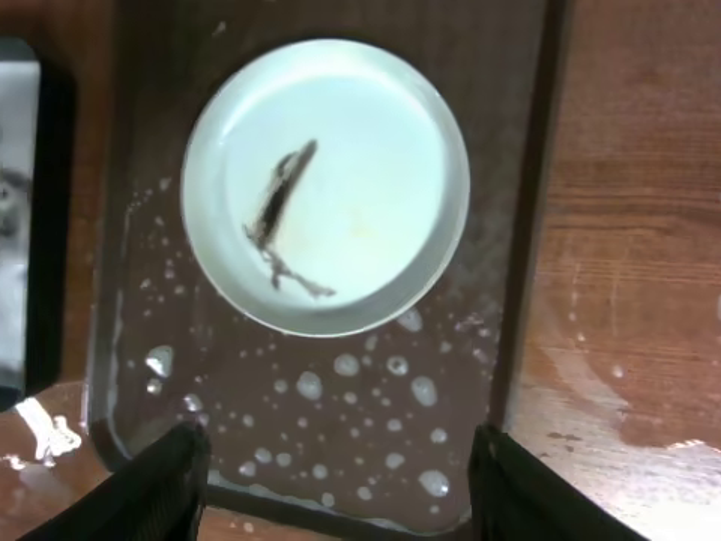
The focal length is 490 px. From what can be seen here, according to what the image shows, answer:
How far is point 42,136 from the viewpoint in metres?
0.34

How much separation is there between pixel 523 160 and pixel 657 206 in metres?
0.08

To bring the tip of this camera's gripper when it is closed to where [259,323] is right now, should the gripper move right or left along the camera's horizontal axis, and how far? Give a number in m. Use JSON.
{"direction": "left", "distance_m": 0.066}

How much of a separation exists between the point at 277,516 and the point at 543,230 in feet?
0.87

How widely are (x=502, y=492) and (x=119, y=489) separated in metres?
0.06

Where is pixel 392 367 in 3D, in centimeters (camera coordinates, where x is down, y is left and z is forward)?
(6.4, -2.1, 32.5)

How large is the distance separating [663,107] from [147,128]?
340mm

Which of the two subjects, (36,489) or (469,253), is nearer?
(469,253)

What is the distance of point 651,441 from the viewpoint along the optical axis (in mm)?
301

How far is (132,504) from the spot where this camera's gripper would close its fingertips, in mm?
41

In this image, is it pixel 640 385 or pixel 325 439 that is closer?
pixel 640 385

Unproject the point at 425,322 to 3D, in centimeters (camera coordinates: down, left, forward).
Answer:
(3.4, -4.2, 32.0)

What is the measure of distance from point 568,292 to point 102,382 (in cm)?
33.9

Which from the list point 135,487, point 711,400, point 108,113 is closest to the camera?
point 135,487

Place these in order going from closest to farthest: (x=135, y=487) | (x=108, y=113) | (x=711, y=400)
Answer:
1. (x=135, y=487)
2. (x=711, y=400)
3. (x=108, y=113)

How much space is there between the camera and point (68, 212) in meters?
0.36

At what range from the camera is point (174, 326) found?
35.3 centimetres

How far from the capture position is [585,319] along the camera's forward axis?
30.4 centimetres

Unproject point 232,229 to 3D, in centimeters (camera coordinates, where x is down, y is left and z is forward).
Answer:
(-2.9, 9.1, 33.9)

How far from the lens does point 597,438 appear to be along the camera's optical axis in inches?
12.05

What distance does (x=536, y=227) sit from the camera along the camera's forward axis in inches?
12.03

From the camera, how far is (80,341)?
36.9cm

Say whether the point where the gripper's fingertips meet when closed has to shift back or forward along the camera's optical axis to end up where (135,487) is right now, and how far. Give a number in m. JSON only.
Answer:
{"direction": "back", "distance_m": 0.030}

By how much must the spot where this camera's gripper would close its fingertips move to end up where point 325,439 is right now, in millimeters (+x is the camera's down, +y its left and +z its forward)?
(82, 19, 241)

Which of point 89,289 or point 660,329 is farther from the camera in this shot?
point 89,289

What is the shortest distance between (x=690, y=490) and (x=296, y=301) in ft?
0.87

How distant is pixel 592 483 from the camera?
1.010ft
